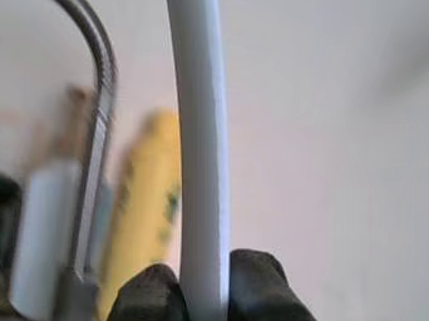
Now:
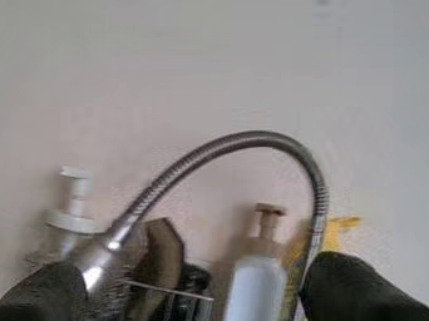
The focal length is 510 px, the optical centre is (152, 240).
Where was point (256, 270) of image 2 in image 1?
[56, 176]
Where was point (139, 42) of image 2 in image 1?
out of view
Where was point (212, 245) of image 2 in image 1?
[29, 146]
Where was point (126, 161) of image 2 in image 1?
out of view
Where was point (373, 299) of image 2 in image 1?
on the gripper
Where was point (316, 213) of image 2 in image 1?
[99, 92]
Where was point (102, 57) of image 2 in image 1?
out of view
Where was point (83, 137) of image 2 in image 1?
out of view
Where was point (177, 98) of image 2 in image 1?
out of view
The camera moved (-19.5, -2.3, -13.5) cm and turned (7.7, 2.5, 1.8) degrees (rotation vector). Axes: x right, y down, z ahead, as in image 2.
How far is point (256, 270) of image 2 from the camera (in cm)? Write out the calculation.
In image 1: (56, 176)
Lens distortion: small
Corrected for the turn = (56, 176) rotated by (-7.7, -2.5, -1.8) degrees = (33, 248)
Shift in x = 33 - 256 = -223 px
Pixels from centre = 33 - 152 = -119 px
Depth = (focal length * move right - pixels from centre * move ahead) / shift = (510 * (-19.5) - (-119) * (-13.5)) / (-223) = (-9945 - 1606.5) / (-223) = -11551.5 / (-223) = 51.8 cm
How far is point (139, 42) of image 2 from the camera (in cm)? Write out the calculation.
In image 1: out of view, so can't triangulate
Estimated depth ~ 56.0 cm
